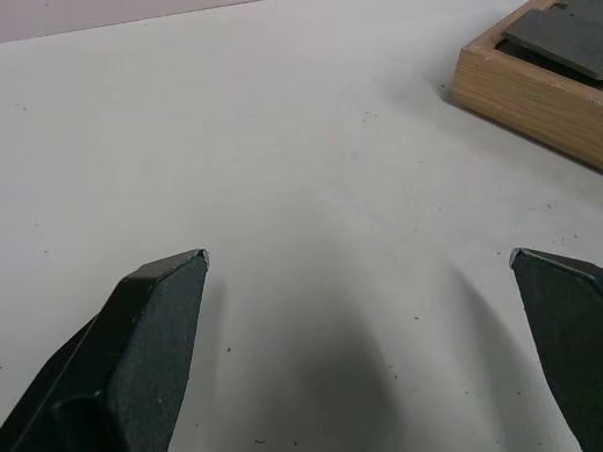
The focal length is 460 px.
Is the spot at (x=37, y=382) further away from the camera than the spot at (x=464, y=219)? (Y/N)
N
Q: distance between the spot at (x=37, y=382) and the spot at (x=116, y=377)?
1.1 centimeters
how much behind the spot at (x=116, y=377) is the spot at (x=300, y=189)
9.7 centimeters
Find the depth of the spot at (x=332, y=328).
12.1 centimeters
